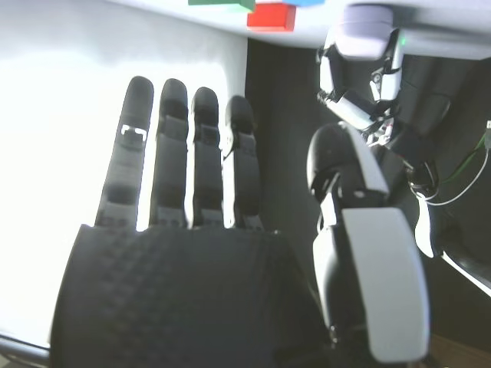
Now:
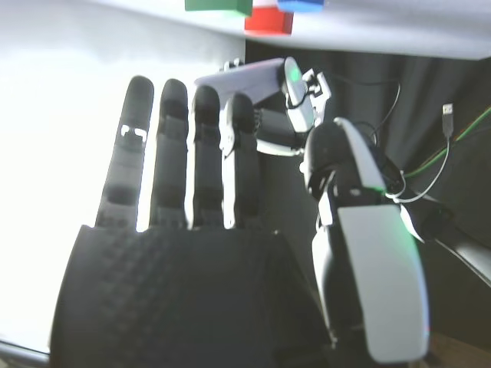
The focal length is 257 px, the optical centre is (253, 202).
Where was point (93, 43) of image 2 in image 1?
[96, 39]
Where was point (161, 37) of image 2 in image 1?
[164, 34]
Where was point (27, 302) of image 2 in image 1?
[28, 297]
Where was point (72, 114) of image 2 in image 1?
[75, 110]
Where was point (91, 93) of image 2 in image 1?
[94, 89]
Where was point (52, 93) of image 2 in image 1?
[55, 89]
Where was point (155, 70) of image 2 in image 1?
[157, 67]
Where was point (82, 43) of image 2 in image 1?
[85, 39]
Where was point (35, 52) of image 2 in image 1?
[39, 47]
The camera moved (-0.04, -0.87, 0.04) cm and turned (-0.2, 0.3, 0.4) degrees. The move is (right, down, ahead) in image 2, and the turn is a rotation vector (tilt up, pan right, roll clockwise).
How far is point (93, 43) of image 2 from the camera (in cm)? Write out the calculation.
In image 1: (96, 39)
Lens distortion: too large to triangulate
Depth by eye ≈ 46.6 cm
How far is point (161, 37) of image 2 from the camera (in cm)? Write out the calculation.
In image 1: (164, 34)
Lens distortion: small
Without the rotation = (164, 34) rotated by (0.2, -0.3, -0.4) degrees = (161, 33)
Parallax in y = 33 − 37 = -4 px, too small to triangulate
Depth by eye ≈ 53.6 cm
